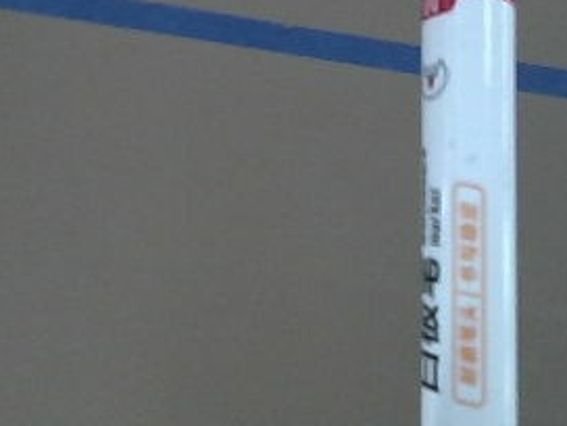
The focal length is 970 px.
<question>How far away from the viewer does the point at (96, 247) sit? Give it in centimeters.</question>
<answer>34.1</answer>
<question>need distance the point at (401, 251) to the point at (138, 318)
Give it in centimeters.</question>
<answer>9.5</answer>
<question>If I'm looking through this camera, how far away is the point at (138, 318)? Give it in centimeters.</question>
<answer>34.4</answer>
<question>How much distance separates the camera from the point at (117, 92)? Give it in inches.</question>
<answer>13.2</answer>
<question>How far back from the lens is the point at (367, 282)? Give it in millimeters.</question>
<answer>346</answer>
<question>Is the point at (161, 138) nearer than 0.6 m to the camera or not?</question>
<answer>yes</answer>
